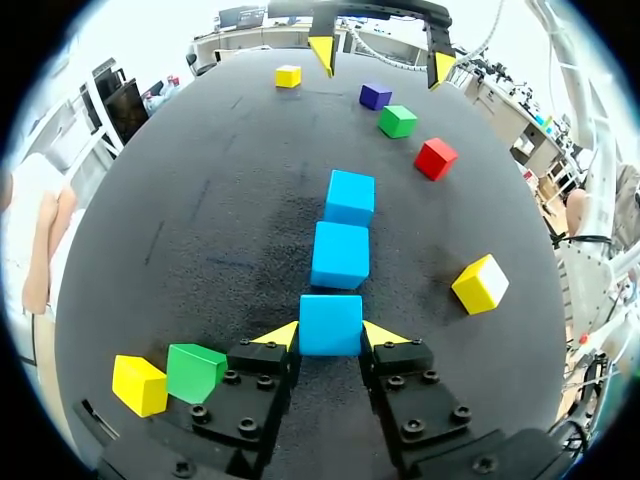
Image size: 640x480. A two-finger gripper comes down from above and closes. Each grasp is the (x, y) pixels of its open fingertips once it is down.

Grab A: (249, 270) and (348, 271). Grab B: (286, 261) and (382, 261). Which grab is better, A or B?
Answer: B

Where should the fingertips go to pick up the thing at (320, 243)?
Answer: [[295, 257], [375, 267]]

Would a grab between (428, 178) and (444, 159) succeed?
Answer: Yes

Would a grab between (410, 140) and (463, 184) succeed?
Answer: Yes

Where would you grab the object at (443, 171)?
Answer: [[401, 145], [455, 191]]

